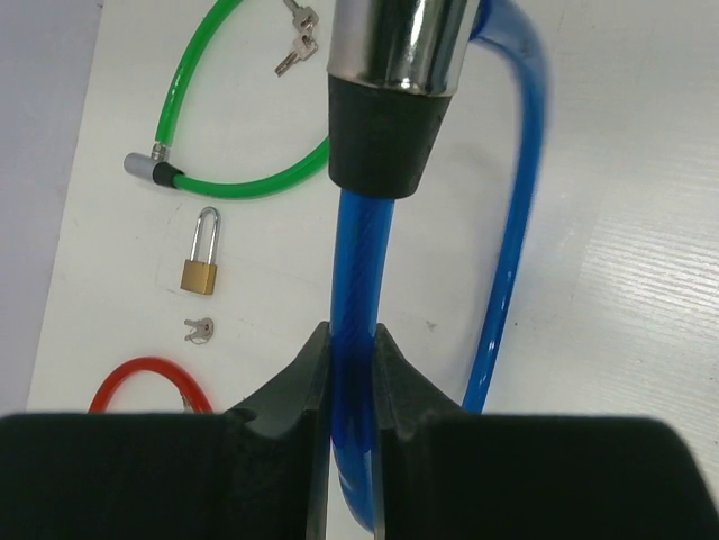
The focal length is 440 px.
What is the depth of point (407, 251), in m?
0.292
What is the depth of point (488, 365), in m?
0.263
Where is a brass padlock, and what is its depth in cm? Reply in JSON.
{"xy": [198, 275], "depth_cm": 36.4}
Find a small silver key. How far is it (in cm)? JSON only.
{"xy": [303, 45], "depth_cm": 33.2}
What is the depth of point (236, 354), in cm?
35.6
